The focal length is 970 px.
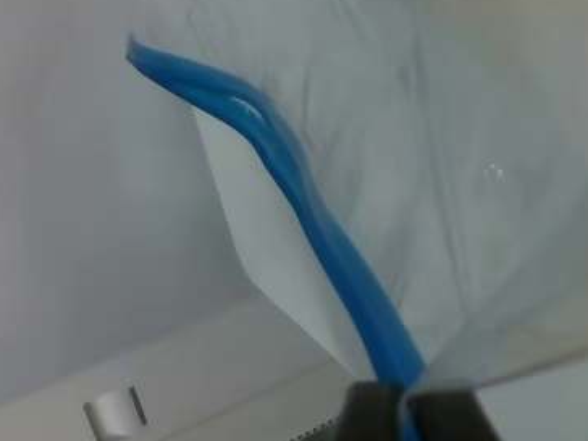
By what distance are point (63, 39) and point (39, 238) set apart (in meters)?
0.17

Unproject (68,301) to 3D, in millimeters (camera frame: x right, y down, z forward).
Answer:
(-195, 70, 871)

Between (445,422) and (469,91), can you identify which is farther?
(469,91)

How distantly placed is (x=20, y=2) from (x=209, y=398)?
26.93 inches

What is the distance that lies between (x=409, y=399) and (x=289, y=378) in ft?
3.98

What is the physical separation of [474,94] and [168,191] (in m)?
0.57

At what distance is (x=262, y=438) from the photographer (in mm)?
1350

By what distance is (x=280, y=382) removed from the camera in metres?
1.30

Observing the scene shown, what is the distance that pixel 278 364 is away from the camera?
1.28 metres

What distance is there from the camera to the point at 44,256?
836 mm

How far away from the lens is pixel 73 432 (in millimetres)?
1242

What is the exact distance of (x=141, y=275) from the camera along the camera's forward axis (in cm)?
88.6

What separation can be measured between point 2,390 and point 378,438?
33.48 inches

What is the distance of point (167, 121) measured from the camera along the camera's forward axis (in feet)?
2.65

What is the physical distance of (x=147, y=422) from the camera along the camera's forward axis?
1268 mm

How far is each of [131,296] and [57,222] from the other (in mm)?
110

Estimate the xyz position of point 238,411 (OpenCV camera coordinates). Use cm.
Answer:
(-7.3, 25.2, 130.8)

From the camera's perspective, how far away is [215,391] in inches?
50.26

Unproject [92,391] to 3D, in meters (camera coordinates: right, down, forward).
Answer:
(-0.242, 0.207, 1.215)
